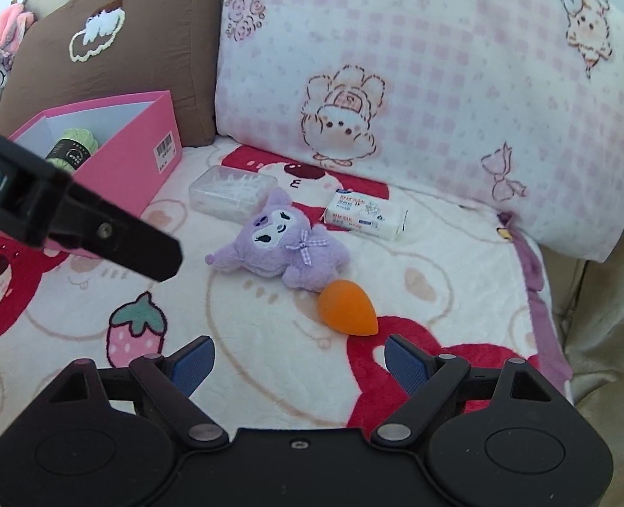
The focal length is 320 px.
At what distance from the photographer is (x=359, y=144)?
15.02 inches

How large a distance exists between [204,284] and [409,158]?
27.9 centimetres

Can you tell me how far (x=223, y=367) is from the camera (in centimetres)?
22.6

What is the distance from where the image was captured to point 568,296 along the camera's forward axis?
0.519 m

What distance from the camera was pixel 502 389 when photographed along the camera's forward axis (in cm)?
6.5

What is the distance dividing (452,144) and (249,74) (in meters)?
0.270

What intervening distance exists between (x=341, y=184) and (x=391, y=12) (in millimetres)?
228

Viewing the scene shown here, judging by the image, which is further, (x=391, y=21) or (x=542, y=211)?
(x=542, y=211)

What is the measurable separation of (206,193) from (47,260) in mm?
222

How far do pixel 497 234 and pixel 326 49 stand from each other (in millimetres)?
302

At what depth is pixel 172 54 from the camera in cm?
35.5

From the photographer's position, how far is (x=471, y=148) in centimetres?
33.7

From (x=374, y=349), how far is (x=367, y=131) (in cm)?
25.9

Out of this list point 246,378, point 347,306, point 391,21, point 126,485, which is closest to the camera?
point 126,485

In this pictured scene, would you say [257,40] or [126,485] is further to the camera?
[257,40]

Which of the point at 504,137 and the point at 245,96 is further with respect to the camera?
the point at 245,96

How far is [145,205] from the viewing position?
35.2cm

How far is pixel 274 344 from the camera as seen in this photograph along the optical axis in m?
0.243

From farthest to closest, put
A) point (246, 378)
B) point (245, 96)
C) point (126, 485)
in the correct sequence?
point (245, 96) > point (246, 378) > point (126, 485)

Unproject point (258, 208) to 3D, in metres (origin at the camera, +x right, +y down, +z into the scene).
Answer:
(-0.055, -0.047, 0.323)

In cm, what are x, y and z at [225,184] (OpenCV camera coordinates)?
(-9.6, -7.8, 34.5)

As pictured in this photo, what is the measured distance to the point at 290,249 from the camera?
10.83 inches

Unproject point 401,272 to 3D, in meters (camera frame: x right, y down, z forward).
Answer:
(0.087, 0.018, 0.299)
